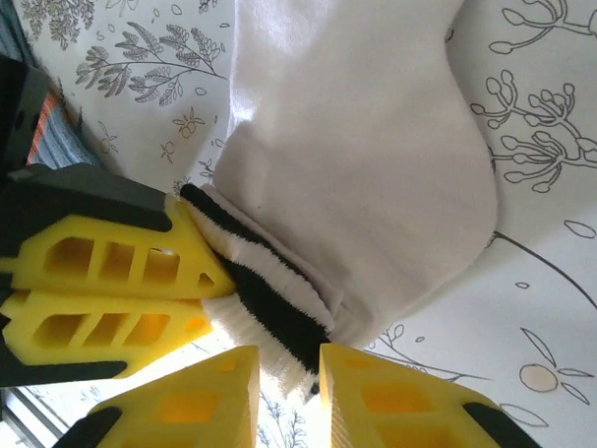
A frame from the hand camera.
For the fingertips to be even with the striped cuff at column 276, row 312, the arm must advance 24 millimeters.
